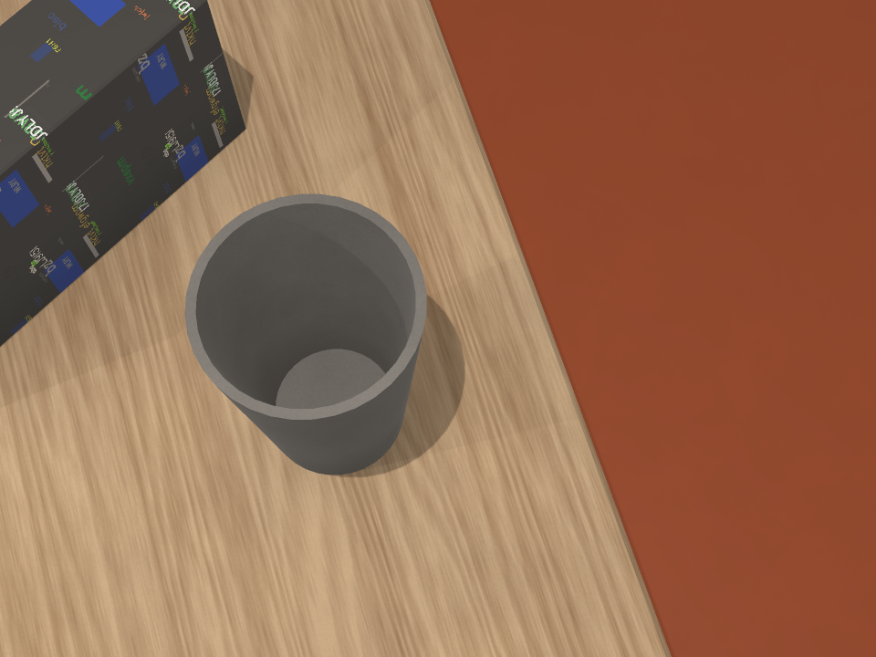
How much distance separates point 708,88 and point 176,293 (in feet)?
3.840

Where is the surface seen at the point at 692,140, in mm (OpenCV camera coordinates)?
(282, -209, 1540)

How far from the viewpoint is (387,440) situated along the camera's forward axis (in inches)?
17.70

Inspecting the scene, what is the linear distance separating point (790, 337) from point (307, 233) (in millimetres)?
1129

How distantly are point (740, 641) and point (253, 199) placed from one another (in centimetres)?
98.7

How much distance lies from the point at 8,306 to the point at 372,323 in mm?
126

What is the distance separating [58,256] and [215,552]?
11.4 cm

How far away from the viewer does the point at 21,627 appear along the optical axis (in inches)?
17.78

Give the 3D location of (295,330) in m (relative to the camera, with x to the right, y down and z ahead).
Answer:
(-0.047, 0.001, 0.458)

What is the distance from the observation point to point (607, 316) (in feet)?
4.822

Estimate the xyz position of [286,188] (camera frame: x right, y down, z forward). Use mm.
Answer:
(-55, -51, 505)

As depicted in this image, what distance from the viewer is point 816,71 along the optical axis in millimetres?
1567

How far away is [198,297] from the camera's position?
38.4 cm

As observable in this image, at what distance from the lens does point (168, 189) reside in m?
0.499

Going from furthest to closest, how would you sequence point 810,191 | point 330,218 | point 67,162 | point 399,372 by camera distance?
point 810,191
point 67,162
point 330,218
point 399,372

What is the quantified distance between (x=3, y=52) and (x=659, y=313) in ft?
3.636

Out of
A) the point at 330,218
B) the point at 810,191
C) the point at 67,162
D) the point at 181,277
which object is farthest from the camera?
the point at 810,191

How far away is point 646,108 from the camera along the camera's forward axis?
155.5 cm

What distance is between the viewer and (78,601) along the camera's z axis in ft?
1.490

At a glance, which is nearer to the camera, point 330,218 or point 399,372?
point 399,372

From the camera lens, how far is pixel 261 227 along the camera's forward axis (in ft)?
1.302

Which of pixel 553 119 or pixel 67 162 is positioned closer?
pixel 67 162
